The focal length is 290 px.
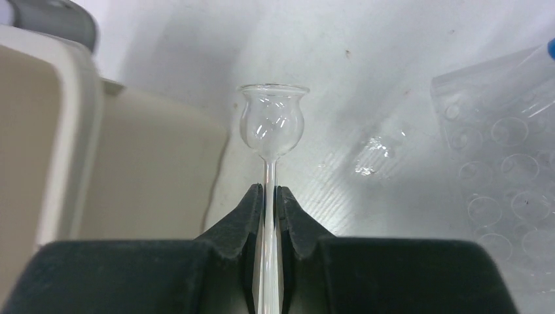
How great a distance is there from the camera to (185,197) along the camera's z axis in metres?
0.232

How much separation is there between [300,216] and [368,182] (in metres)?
0.119

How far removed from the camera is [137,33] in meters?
0.323

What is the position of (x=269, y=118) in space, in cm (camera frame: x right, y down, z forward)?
(-0.3, -2.1, 15.9)

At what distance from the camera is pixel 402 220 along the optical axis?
19.3 centimetres

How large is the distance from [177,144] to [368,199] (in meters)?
0.143

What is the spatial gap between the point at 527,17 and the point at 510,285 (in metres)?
0.156

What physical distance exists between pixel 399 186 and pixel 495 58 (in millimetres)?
96

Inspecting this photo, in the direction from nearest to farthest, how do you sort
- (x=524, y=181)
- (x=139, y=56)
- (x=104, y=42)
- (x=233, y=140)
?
(x=524, y=181)
(x=233, y=140)
(x=139, y=56)
(x=104, y=42)

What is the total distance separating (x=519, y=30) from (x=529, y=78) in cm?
2.9

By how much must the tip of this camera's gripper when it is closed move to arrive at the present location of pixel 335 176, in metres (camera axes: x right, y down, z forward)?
(0.048, -0.003, 0.065)

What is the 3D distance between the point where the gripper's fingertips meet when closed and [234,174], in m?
0.114

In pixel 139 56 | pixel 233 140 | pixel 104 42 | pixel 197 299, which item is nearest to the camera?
pixel 197 299

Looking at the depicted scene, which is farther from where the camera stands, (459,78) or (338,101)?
(338,101)

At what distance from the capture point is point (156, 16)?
1.015 feet

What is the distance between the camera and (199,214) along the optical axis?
0.259m

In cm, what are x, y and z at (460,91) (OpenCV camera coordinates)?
(11.7, -4.1, 17.8)

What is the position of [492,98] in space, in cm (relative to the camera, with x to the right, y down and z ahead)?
(13.2, -3.5, 17.0)

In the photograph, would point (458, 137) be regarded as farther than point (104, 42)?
No

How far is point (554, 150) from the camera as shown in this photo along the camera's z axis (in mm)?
157

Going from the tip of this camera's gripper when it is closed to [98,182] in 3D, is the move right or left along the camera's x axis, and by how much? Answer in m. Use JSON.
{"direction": "left", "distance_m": 0.093}

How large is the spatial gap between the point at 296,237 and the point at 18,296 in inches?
2.36

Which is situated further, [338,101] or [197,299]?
[338,101]

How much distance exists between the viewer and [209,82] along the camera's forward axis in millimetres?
273

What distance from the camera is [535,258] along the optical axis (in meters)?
0.160

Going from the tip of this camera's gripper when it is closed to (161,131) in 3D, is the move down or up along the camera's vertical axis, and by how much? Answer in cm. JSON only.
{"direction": "up", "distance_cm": 3.5}

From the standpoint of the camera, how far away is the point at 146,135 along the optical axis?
177 mm
